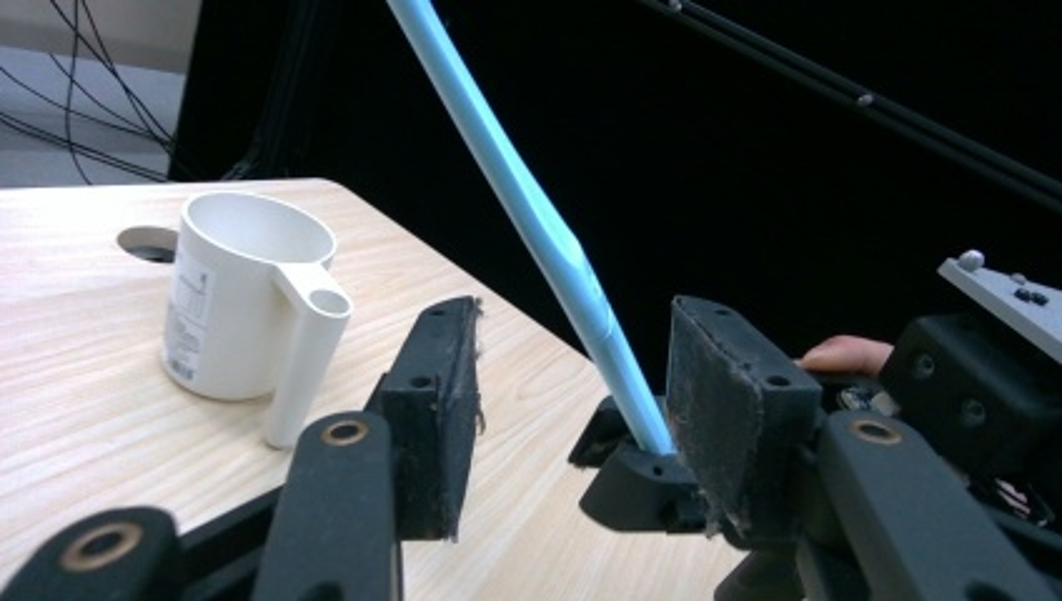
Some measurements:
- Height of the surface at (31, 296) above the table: 0.0 centimetres
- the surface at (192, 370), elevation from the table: 2.1 centimetres
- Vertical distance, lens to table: 24.8 centimetres
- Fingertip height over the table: 19.8 centimetres
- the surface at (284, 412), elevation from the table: 2.9 centimetres
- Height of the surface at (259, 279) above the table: 8.9 centimetres
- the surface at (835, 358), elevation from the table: 19.6 centimetres
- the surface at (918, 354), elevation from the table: 21.6 centimetres
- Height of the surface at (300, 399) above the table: 4.0 centimetres
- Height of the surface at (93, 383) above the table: 0.0 centimetres
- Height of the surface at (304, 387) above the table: 5.0 centimetres
